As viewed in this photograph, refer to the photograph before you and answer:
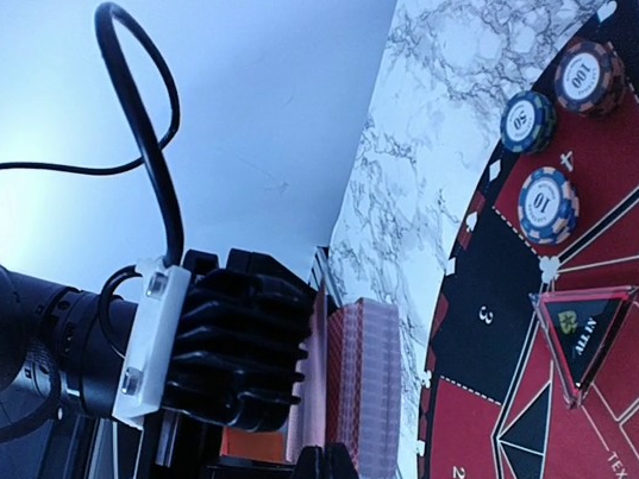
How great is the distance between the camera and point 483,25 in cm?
29.0

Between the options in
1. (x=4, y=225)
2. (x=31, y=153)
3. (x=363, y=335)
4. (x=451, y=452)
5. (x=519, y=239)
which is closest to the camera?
(x=363, y=335)

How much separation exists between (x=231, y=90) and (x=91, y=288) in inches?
18.01

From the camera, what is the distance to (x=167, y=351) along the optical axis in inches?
3.49

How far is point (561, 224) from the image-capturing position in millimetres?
188

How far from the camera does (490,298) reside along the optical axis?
25.6cm

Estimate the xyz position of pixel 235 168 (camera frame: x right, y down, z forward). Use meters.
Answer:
(-0.130, -0.110, 0.617)

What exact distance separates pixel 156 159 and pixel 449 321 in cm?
26.8

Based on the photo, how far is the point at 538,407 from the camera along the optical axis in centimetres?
19.6

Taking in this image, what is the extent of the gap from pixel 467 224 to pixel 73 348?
10.52 inches

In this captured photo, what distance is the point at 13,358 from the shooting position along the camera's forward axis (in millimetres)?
118

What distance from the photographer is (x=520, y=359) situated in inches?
8.61

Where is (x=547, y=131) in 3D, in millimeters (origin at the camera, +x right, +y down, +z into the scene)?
(134, -64, 210)

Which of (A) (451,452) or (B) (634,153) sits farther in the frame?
(A) (451,452)

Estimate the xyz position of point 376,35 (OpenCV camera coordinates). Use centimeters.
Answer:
(8.1, -29.0, 53.1)

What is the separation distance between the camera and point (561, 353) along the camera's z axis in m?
0.18

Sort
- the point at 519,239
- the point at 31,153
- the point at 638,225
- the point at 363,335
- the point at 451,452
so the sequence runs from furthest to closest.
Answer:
the point at 31,153, the point at 451,452, the point at 519,239, the point at 638,225, the point at 363,335

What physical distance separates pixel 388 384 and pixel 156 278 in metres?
0.08

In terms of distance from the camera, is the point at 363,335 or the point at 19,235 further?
the point at 19,235

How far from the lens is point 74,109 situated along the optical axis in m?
0.52

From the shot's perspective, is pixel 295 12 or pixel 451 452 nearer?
pixel 451 452

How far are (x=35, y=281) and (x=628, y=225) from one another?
0.925 feet

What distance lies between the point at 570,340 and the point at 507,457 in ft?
0.29
